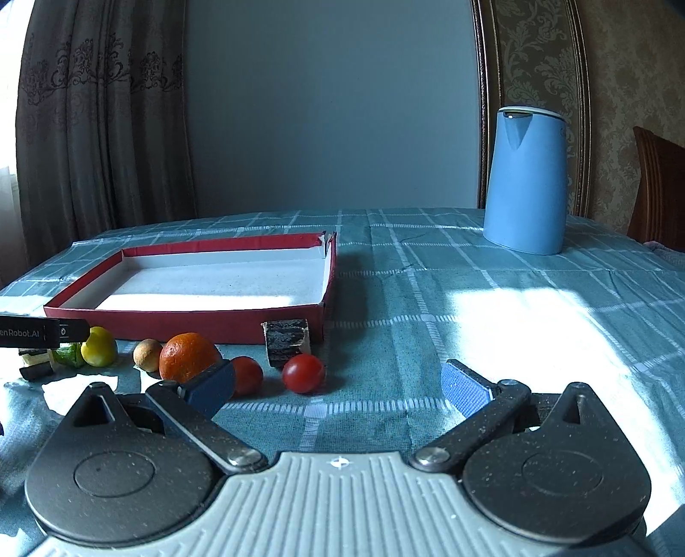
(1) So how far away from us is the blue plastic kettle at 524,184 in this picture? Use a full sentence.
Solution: The range from the camera to the blue plastic kettle at 524,184 is 41.3cm.
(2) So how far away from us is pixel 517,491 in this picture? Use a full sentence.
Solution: The range from the camera to pixel 517,491 is 4.1cm.
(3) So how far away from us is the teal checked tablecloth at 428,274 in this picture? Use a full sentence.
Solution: The range from the camera to the teal checked tablecloth at 428,274 is 35.9cm.
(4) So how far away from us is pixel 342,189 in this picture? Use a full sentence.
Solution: The range from the camera to pixel 342,189 is 119.3cm.
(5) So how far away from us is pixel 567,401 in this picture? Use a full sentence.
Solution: The range from the camera to pixel 567,401 is 6.7cm.
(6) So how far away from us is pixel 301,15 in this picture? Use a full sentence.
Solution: The range from the camera to pixel 301,15 is 93.2cm.
